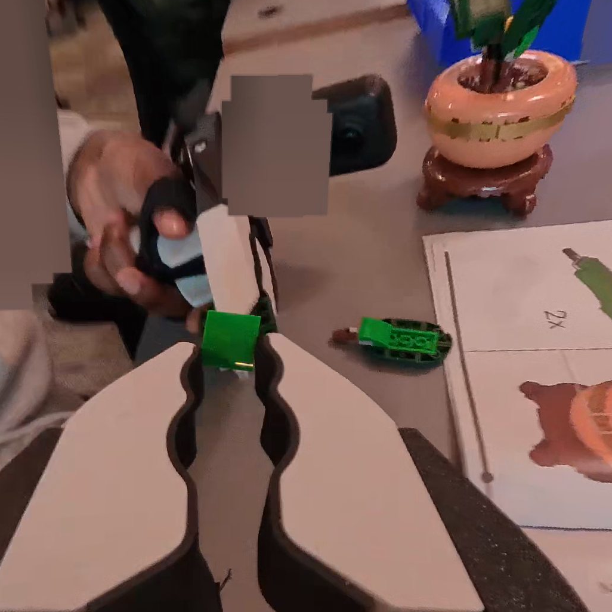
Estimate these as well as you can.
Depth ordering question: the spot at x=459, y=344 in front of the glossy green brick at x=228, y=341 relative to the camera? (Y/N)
N
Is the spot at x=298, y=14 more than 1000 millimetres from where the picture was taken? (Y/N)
N
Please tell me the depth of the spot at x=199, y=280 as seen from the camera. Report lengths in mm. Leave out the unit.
240
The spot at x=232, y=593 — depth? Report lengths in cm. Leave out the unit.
18.6
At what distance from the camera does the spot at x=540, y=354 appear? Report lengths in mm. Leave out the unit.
266
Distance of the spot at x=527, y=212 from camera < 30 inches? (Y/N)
Y
